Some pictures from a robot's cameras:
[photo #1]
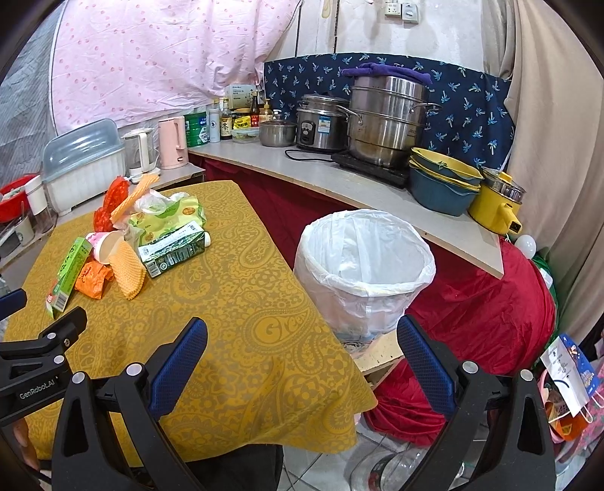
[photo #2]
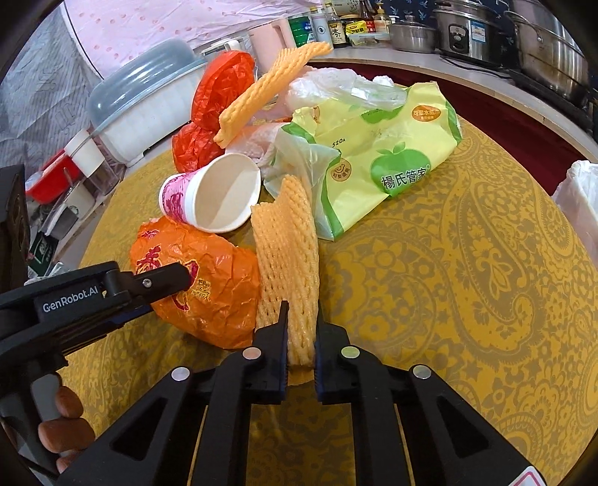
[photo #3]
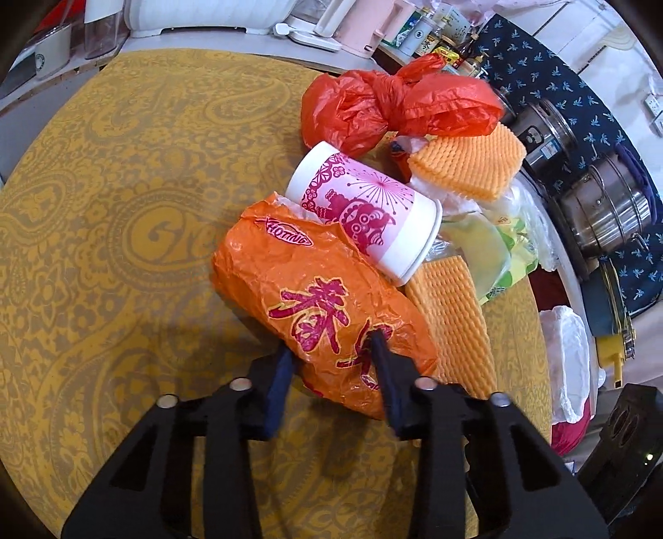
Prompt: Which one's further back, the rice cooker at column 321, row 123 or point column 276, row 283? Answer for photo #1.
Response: rice cooker at column 321, row 123

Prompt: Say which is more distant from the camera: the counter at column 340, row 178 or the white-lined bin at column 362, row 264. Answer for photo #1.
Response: counter

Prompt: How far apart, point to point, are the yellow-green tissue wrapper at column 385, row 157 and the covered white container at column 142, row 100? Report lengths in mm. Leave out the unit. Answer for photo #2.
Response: 647

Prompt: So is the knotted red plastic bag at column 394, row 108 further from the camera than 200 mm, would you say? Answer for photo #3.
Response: No

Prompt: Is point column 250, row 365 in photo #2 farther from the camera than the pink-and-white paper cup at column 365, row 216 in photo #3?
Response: No

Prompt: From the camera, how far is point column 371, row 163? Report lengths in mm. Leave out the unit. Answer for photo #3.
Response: 239

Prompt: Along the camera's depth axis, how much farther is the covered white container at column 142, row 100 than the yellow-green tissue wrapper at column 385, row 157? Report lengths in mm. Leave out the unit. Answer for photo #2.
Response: 255

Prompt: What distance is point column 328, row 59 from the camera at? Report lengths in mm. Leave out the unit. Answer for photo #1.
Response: 885

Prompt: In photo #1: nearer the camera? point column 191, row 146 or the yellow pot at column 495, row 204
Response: yellow pot at column 495, row 204

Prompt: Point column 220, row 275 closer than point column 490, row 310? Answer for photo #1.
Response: Yes

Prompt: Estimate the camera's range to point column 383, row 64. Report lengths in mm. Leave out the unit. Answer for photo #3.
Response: 602

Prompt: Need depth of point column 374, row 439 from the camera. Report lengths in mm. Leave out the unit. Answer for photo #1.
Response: 687

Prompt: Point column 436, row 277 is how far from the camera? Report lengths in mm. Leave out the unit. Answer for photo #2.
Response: 129

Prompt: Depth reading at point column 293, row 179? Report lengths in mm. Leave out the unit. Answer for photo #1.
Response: 655

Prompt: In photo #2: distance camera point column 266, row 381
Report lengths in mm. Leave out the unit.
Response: 66

